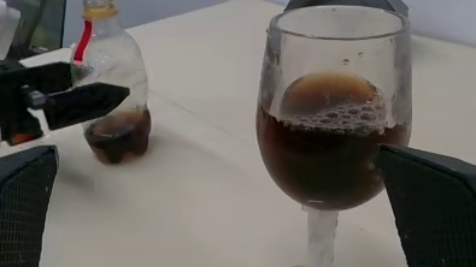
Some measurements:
**Hey, how wide's the dark brown drink seen at [117, 138], in inches?**
Somewhere near 2.2 inches.

**Quick check: how far is the red strip seen at [82, 46] from the bottle seen at [106, 54], in inches?**
Somewhere around 0.9 inches.

**Give me the range from the camera to the bottle. Report lengths in inches.**
Looks like 15.8 inches.

